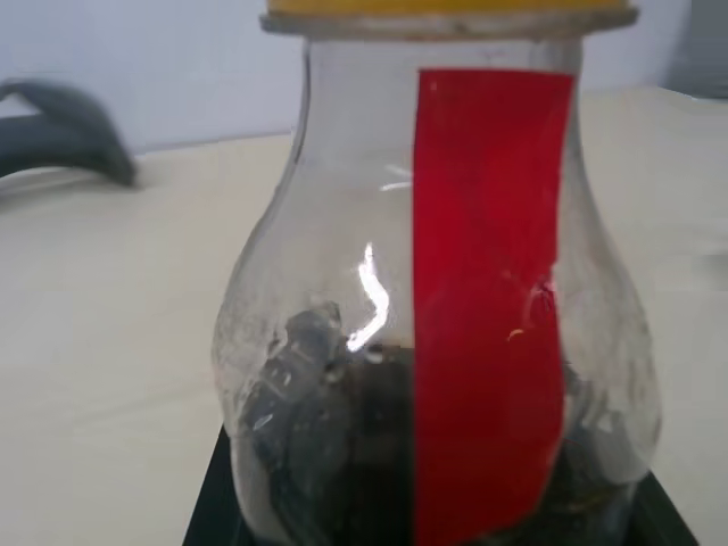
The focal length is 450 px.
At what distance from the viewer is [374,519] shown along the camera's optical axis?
7.0 centimetres

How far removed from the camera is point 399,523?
0.071 metres

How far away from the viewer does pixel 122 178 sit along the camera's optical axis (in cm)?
39.6

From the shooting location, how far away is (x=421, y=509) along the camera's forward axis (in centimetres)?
7.5

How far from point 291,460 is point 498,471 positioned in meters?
0.036

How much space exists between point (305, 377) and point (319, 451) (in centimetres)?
6.4

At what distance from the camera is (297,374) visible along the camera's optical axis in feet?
0.481

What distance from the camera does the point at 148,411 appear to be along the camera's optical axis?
18.3 centimetres

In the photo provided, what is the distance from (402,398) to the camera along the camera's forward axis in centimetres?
10.1

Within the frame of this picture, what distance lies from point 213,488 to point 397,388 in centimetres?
5.4

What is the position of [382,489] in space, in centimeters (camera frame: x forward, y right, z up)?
(7.4, 0.3, -3.6)

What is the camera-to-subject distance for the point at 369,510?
0.071 metres

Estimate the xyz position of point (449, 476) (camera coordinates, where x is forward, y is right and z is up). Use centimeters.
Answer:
(7.8, 1.5, -3.5)

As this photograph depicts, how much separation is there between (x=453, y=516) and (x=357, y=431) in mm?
22

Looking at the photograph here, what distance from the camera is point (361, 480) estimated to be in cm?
7.5

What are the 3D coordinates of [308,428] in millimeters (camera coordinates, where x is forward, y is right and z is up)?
(85, -10, -29)

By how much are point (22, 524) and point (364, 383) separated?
129 mm
